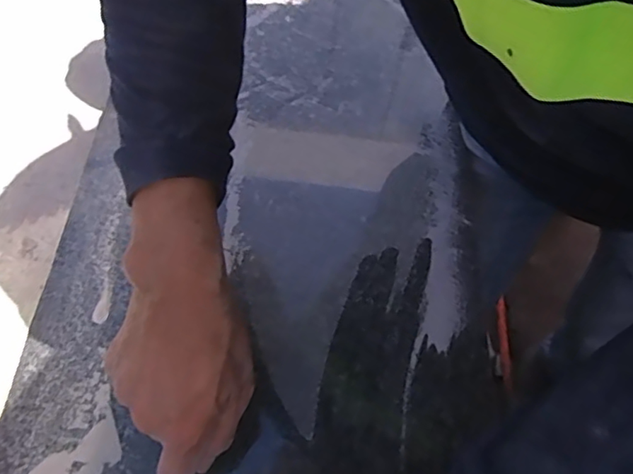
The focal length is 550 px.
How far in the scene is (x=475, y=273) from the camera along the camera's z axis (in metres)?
0.49

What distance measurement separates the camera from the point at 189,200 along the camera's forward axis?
31.0 cm

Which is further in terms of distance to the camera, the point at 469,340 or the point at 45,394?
the point at 469,340

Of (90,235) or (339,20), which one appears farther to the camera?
(339,20)

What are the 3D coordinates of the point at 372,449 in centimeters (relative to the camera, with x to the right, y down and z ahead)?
(4.1, 15.7, 40.3)

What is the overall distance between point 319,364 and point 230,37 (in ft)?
0.83

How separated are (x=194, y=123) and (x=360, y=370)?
0.778ft

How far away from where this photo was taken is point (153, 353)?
0.33m

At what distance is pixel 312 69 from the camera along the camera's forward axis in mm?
620

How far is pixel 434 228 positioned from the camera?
513 millimetres

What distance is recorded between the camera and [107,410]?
1.336 feet

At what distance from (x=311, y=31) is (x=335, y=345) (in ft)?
1.29

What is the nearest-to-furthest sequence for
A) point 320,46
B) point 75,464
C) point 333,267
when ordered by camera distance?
point 75,464 → point 333,267 → point 320,46

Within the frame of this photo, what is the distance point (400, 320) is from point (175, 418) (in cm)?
20.9

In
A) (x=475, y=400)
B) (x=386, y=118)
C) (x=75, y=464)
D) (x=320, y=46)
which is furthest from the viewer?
(x=320, y=46)

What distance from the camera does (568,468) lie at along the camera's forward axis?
0.23m

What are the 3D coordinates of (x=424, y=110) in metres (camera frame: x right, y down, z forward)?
(0.114, -0.134, 0.589)

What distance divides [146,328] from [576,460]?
23.3 cm

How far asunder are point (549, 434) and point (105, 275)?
36.2cm

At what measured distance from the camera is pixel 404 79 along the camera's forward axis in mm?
612

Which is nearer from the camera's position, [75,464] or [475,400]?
[75,464]

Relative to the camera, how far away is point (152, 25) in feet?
0.95

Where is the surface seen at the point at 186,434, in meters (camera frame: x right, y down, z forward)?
(-0.078, 0.119, 0.327)
